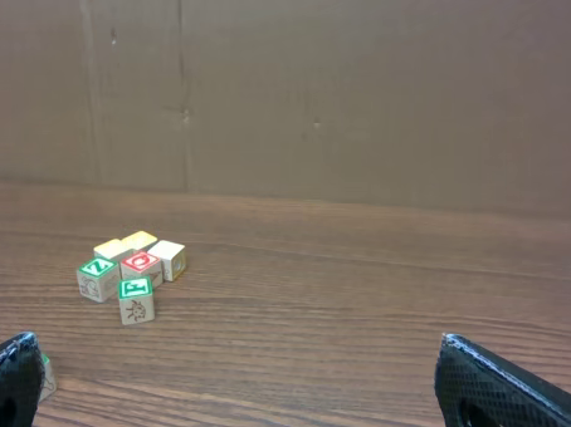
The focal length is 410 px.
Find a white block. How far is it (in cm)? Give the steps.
Position in the image: (98, 273)
Edges: (91, 298), (104, 259)
Span in the image = √((104 - 91)² + (298 - 259)²) = 41 px
Real span ≈ 4.0 cm
Distance from the camera = focal length · real span / span in the image = 410 · 4.0 / 41 = 40.0 cm
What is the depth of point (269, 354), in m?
0.34
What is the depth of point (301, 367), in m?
0.33
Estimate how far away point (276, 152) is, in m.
0.62
